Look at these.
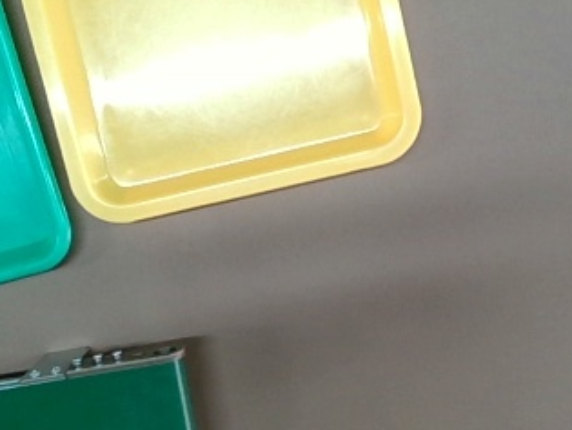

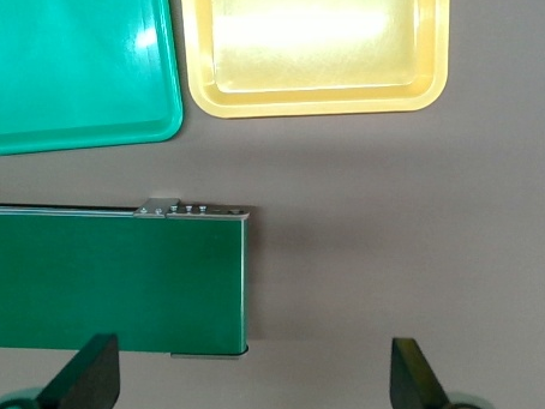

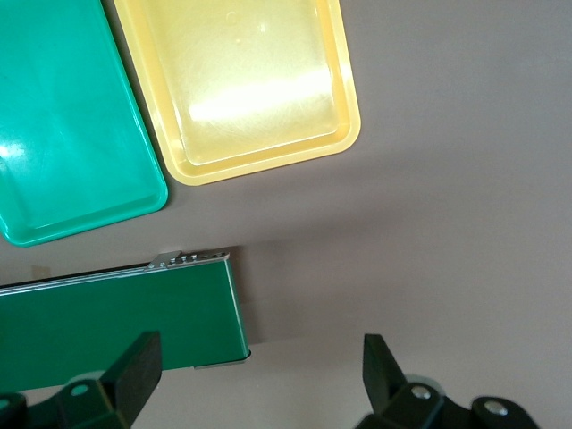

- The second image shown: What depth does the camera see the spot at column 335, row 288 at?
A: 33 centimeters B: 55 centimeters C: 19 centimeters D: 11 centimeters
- B
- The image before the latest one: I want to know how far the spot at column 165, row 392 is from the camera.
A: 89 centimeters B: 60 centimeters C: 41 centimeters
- B
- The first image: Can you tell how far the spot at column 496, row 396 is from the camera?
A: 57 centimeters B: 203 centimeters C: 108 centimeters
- A
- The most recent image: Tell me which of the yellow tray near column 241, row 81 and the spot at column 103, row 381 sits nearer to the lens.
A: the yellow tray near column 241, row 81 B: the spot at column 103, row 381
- B
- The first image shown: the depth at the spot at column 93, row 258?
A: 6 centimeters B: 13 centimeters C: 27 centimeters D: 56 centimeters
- D
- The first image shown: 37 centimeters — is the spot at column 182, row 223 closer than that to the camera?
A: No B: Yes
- A
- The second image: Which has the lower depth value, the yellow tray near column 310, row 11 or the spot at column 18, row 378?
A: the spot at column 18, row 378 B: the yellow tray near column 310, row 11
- B
